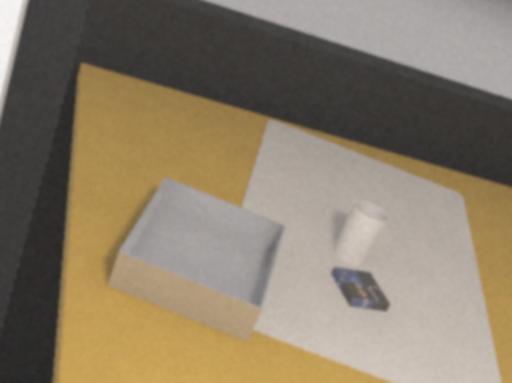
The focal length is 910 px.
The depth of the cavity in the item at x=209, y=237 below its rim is 4.4 centimetres.
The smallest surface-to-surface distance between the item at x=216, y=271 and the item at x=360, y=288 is 8.3 centimetres.
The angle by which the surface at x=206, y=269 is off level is 0°.
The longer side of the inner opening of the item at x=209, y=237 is 21.5 centimetres.
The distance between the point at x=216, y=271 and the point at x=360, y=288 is 20.2 centimetres.
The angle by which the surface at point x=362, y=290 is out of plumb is 90°.
